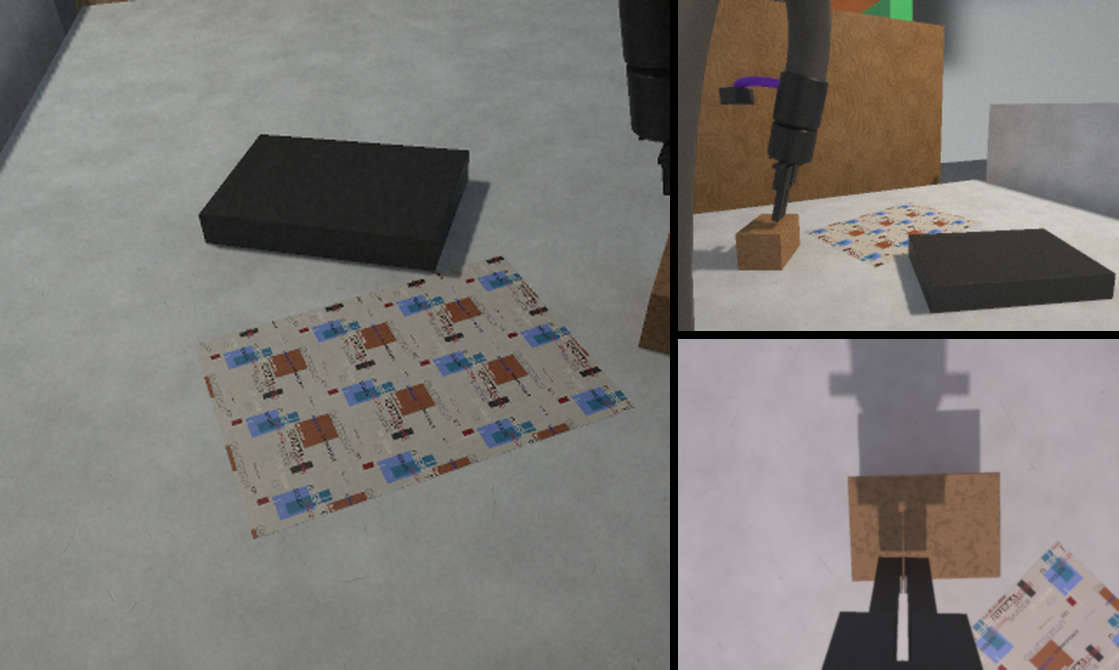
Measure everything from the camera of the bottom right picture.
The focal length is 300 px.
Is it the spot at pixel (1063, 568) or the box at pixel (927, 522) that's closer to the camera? the box at pixel (927, 522)
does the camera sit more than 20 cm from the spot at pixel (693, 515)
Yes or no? yes
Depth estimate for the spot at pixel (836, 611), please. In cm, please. 24.7 cm
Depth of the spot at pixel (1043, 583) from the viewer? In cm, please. 24.4 cm
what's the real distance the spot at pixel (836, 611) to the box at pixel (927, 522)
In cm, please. 12.1 cm
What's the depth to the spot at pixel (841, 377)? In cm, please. 23.3 cm
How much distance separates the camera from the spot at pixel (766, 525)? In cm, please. 24.2 cm
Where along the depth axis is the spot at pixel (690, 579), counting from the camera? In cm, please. 24.5 cm
